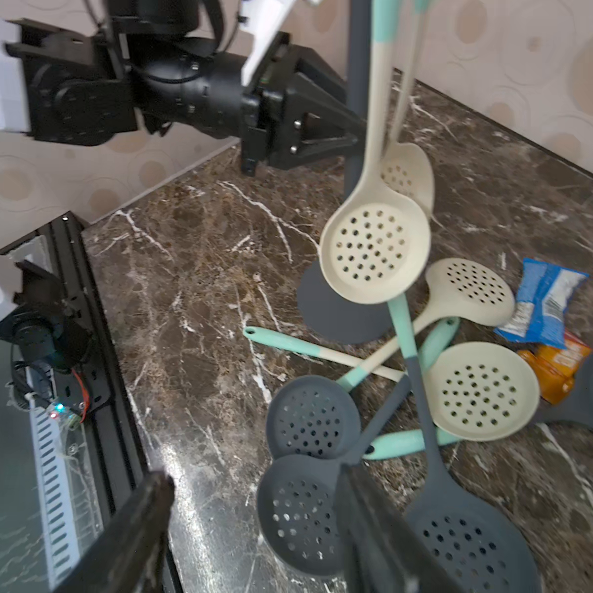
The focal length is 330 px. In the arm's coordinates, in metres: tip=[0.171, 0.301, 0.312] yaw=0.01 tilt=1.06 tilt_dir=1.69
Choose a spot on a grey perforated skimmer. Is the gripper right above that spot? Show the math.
Grey perforated skimmer: at (298, 506)
Spot straight below the gripper: (309, 517)
Offset right in the picture ≈ -0.010 m
Offset up in the picture ≈ 0.009 m
Picture right, in the arm's axes = (cos(yaw), sin(yaw)) = (cos(0.01), sin(0.01)) = (1.000, 0.010)
Picture up, in the arm's axes = (-sin(yaw), cos(yaw)) = (-0.010, 1.000)
Move = offset right × picture right + offset up × picture up = -0.010 × (1.000, 0.010) + 0.009 × (-0.010, 1.000) = (-0.010, 0.009) m
Target = tip + move = (0.171, 0.301) + (-0.010, 0.009) = (0.161, 0.310) m
Distance to move = √((-0.010)² + 0.009²) = 0.013 m
Lined up (within 0.02 m)? 0.013 < 0.02, so yes
